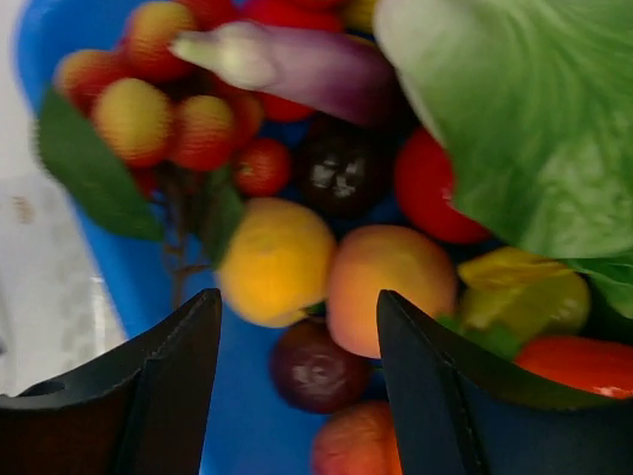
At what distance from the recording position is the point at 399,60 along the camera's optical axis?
204mm

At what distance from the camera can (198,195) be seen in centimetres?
26.4

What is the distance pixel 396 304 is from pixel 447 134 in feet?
0.276

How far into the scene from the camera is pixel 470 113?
0.561ft

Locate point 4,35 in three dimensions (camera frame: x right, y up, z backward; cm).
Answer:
(-29.0, 18.8, -42.6)

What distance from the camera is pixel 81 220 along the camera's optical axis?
24.2cm

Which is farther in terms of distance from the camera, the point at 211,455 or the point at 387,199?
the point at 387,199

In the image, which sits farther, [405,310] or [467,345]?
[405,310]

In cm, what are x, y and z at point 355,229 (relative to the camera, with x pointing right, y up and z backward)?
(2.3, 0.5, -28.7)

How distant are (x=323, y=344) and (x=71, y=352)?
0.809 ft

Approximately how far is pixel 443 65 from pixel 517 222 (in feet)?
0.230

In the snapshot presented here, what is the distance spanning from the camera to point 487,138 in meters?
0.164

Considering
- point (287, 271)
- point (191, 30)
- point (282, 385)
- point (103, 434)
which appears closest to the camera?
point (103, 434)

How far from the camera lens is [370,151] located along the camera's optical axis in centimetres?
28.0

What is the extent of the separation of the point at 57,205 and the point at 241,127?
237mm

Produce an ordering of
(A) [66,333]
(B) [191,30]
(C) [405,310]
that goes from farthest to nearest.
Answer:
(A) [66,333] → (B) [191,30] → (C) [405,310]

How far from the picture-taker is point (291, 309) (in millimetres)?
276

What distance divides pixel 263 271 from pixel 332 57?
119mm

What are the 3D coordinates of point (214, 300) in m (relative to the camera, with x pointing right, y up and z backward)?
(-0.031, -0.019, -0.141)

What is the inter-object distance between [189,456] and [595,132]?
146 millimetres

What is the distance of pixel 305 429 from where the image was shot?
304 millimetres

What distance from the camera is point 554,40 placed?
0.153 meters

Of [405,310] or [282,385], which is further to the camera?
[282,385]
